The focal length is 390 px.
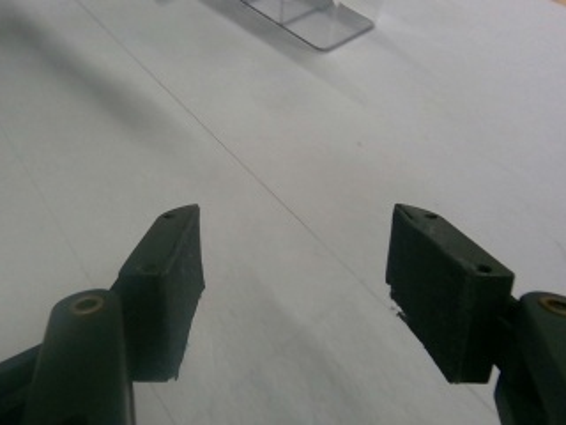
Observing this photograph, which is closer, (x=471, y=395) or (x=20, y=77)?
(x=471, y=395)

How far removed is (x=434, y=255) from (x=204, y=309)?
0.347ft

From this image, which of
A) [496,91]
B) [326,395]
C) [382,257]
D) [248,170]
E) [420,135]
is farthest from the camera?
[496,91]

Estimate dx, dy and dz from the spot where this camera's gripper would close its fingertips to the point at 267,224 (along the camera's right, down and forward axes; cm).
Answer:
(-1.0, -0.1, 7.2)

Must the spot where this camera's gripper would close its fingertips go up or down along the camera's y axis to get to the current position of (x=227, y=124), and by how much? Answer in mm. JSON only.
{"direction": "up", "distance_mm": 57}

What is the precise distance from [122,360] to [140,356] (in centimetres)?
1.9

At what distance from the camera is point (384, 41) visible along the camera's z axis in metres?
0.277

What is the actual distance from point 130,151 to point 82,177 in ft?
0.093

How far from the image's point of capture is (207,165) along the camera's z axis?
0.203 metres

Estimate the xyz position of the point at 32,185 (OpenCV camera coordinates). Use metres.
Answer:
(-0.128, -0.014, 0.189)

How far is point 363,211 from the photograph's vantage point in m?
0.192

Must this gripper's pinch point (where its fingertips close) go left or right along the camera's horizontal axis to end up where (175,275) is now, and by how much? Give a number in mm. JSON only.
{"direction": "left", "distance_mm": 24}

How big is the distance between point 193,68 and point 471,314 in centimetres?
23.0

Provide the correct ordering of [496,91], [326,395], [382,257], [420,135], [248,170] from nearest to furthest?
[326,395] < [382,257] < [248,170] < [420,135] < [496,91]

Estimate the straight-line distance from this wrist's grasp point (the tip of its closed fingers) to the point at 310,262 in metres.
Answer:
0.064

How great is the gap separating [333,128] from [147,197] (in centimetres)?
11.1

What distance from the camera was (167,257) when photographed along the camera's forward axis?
75 millimetres

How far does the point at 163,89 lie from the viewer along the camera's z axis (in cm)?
23.6

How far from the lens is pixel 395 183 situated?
20.3 centimetres

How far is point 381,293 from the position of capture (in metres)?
0.168

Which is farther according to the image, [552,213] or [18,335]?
[552,213]

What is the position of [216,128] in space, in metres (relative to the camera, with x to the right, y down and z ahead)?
(-0.038, -0.048, 0.219)

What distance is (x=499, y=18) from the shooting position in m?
0.301

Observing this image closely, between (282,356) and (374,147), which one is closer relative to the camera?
(282,356)

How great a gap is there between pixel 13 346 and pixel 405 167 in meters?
0.199

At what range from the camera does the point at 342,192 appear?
198mm

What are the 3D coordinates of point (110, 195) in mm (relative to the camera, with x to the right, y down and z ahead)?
(-87, -8, 188)
